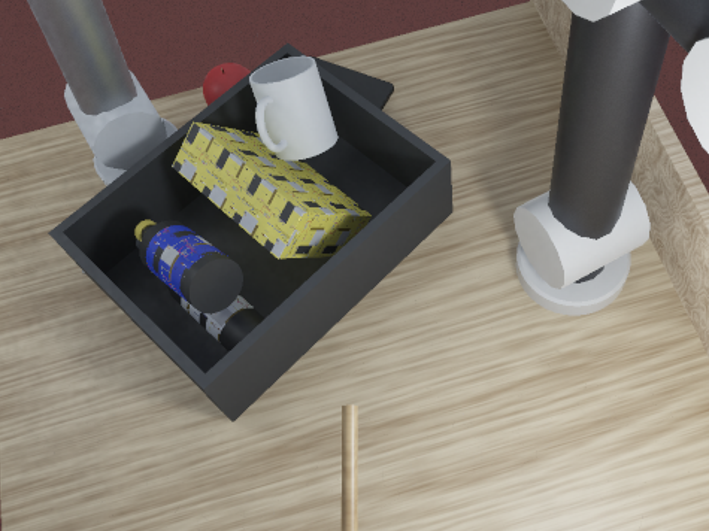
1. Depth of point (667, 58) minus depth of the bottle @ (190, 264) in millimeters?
1264 mm.
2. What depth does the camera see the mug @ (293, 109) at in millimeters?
991 mm.
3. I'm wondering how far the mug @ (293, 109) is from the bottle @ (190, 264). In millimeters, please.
234 mm.
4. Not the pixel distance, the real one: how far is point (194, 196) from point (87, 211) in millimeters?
169 mm.
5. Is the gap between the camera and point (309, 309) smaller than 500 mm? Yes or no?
No.
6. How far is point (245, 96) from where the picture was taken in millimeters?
1089 mm.
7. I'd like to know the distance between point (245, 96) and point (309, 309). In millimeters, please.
327 mm.
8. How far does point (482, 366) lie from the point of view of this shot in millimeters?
972 mm.
